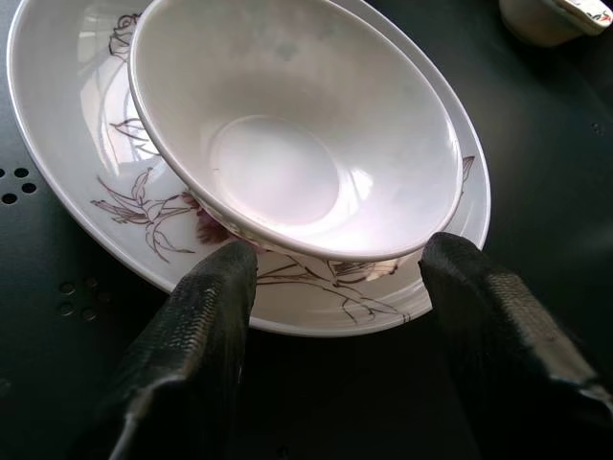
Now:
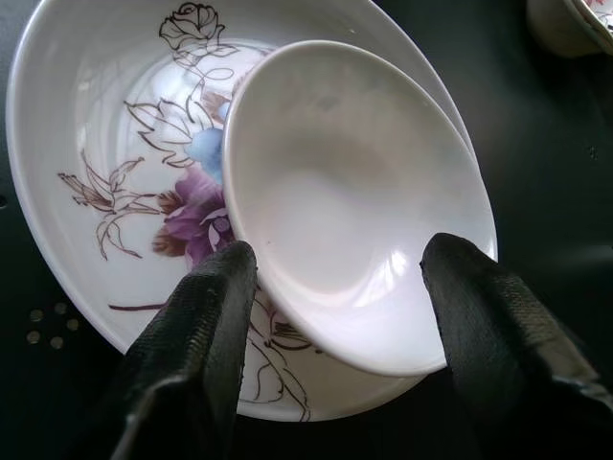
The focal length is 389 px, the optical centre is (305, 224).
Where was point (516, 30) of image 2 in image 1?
[495, 29]
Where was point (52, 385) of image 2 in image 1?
[87, 357]
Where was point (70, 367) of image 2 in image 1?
[104, 338]
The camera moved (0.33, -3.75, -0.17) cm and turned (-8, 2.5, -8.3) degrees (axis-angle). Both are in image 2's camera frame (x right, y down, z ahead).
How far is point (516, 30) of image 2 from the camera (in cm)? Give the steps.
Same point in image 1: (495, 29)
Lens distortion: small
Corrected for the turn = (495, 29) rotated by (8, -2.5, 8.3) degrees = (520, -8)
Shift in y = -8 - 30 = -38 px
Pixels from centre = -8 - 224 = -232 px
Depth = (focal length * move down - pixels from centre * move ahead) / shift = (389 * (-3.75) - (-232) * (-0.17)) / (-38) = (-1458.75 - 39.44) / (-38) = -1498.19 / (-38) = 39.4 cm
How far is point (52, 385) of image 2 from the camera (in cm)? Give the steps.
Same point in image 1: (87, 357)
Lens distortion: small
Corrected for the turn = (87, 357) rotated by (8, -2.5, 8.3) degrees = (58, 268)
Shift in y = 268 - 385 = -117 px
Pixels from centre = 268 - 224 = 44 px
Depth = (focal length * move down - pixels from centre * move ahead) / shift = (389 * (-3.75) - 44 * (-0.17)) / (-117) = (-1458.75 - (-7.48)) / (-117) = -1451.27 / (-117) = 12.4 cm
